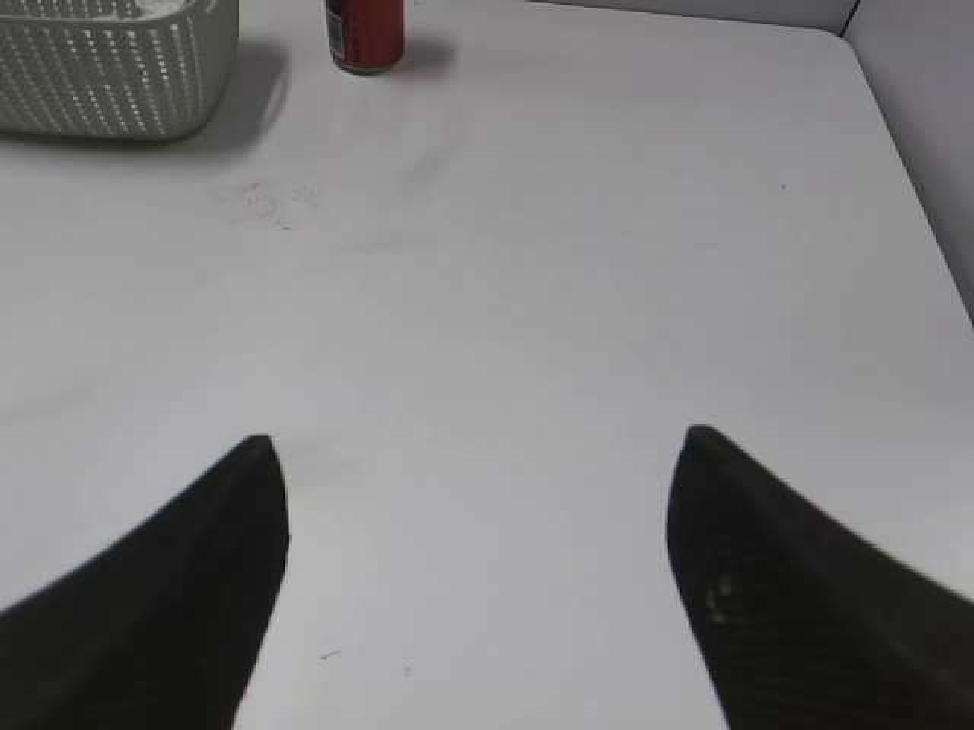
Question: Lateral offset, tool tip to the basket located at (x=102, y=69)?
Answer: Measured left/right from the fingertips, the basket located at (x=102, y=69) sits 206 millimeters to the left.

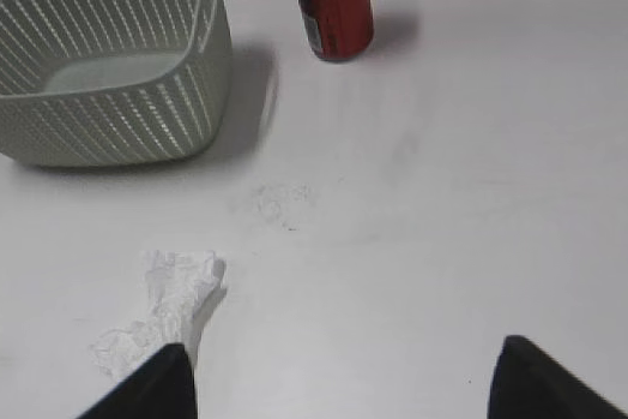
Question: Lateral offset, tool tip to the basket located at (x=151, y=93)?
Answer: Measured left/right from the fingertips, the basket located at (x=151, y=93) sits 117 millimeters to the left.

